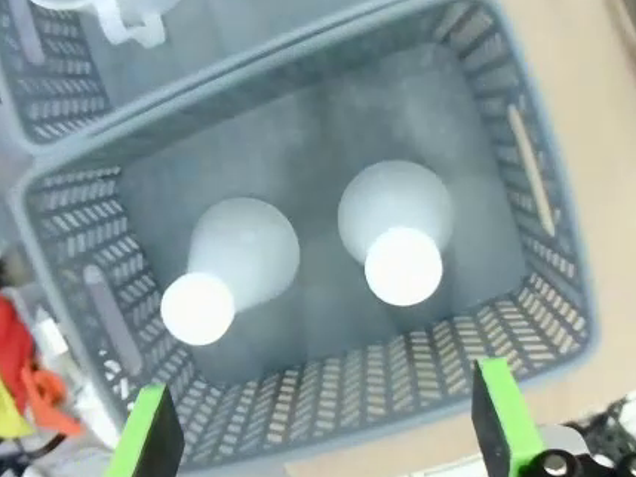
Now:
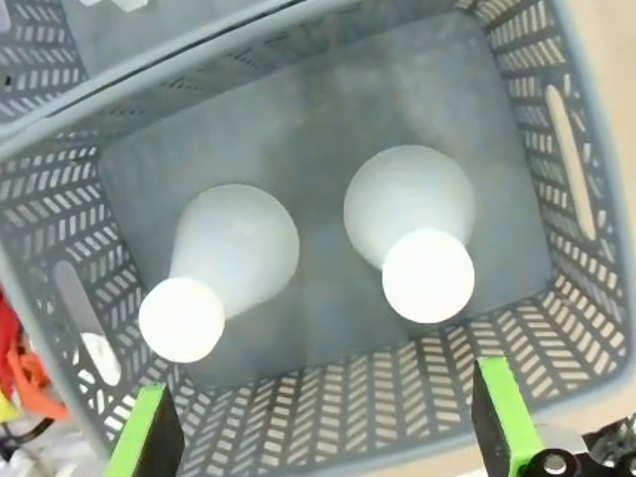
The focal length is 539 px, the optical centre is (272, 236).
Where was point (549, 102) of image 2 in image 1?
[510, 119]
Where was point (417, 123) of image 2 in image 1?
[401, 141]
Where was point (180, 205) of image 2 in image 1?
[193, 217]
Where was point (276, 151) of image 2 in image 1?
[278, 169]
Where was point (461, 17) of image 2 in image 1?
[438, 47]
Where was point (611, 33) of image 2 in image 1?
[575, 54]
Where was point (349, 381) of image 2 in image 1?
[345, 370]
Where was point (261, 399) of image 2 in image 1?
[267, 389]
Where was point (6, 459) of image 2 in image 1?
[18, 476]
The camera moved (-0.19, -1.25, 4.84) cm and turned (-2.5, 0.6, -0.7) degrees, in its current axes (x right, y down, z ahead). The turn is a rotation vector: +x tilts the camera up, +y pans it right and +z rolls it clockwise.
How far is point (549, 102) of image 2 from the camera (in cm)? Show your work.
Match in image 1: (510, 119)
Lens distortion: too large to triangulate
Depth by eye ≈ 25.0 cm
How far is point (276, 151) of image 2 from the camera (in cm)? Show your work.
Match in image 1: (278, 169)
Lens distortion: small
With the camera's turn undone = (278, 169) rotated by (2.5, -0.6, 0.7) degrees = (273, 145)
Shift in y = 145 − 151 = -6 px, too small to triangulate
Depth by eye ≈ 35.0 cm
